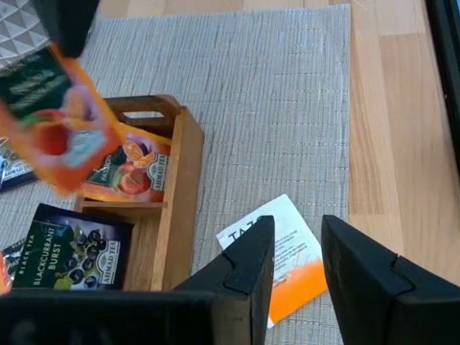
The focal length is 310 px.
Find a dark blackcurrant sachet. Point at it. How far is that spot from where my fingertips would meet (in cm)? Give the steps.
Where the fingertips would meet: pixel (288, 230), depth: about 11.0 cm
Dark blackcurrant sachet: pixel (75, 258), depth: about 21.6 cm
Ahead = object depth - fingertip depth = 21.6 - 11.0 = 10.6 cm
Right of the fingertips: about -13.9 cm
Down from the fingertips: about 3.9 cm
Straight-line distance = sqrt(ahead^2 + right^2 + down^2) = sqrt(10.6^2 + (-13.9)^2 + 3.9^2) = 17.9 cm
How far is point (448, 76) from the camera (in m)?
0.28
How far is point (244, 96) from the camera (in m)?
0.30
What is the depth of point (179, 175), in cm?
23.8
